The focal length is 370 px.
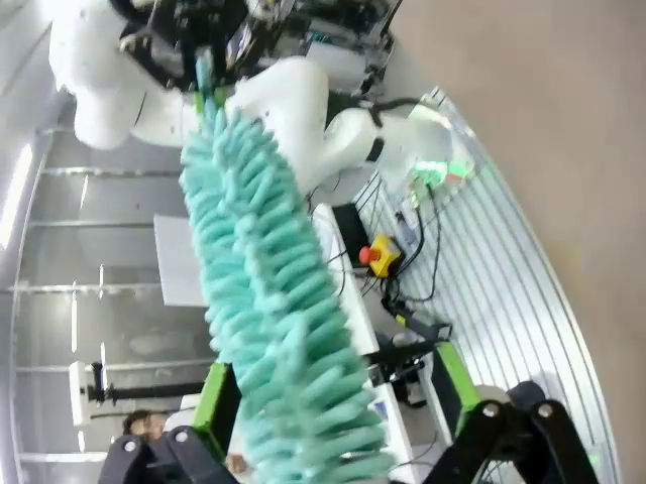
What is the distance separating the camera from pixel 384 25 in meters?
1.890

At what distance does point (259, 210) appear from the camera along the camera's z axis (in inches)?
8.14

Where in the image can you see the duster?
(274,304)

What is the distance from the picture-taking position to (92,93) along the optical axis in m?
0.434

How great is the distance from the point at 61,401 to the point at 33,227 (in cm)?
162.1

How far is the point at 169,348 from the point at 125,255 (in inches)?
36.89

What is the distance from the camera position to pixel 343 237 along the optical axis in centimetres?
104.6

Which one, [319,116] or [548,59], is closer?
[548,59]

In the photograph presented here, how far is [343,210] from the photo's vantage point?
1.104 metres

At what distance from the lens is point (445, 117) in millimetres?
741

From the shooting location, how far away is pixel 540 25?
0.373m

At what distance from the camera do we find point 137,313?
8.699 feet

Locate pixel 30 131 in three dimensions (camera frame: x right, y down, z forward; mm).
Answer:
(-2797, -1125, 2508)

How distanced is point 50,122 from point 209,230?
13.357 feet

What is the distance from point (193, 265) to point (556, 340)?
2.414 ft

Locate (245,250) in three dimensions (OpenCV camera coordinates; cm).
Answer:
(-4.2, 0.1, 19.2)

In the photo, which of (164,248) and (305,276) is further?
(164,248)

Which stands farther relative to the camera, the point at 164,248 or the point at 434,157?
the point at 164,248
